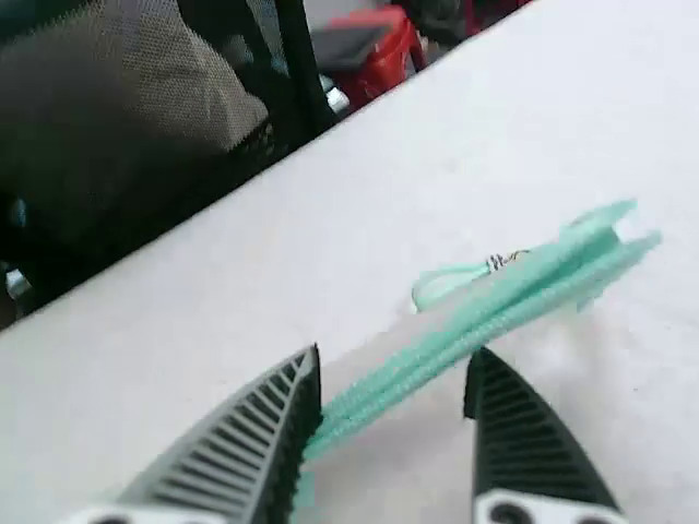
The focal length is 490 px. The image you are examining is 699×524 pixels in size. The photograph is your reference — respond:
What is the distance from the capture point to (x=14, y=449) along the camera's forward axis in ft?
1.120

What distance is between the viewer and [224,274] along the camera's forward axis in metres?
0.374

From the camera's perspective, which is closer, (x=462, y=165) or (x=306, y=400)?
(x=306, y=400)

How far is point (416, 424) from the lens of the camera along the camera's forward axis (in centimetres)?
24.2

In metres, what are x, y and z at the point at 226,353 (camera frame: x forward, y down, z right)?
(0.322, 0.057, -0.081)

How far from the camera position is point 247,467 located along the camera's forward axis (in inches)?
3.46

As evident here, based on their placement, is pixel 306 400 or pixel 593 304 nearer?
pixel 306 400

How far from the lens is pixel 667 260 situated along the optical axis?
246 mm

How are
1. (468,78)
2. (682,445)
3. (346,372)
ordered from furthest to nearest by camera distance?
1. (468,78)
2. (346,372)
3. (682,445)

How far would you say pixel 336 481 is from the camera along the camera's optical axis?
24.0 cm

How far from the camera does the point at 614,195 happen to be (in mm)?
280

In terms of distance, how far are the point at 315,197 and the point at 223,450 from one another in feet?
1.023

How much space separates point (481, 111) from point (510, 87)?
31 millimetres

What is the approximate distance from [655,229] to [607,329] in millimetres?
64

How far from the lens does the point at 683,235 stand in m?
0.250

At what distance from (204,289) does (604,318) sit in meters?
0.268

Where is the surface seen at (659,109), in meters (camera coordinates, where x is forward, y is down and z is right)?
(0.306, -0.097, 0.190)
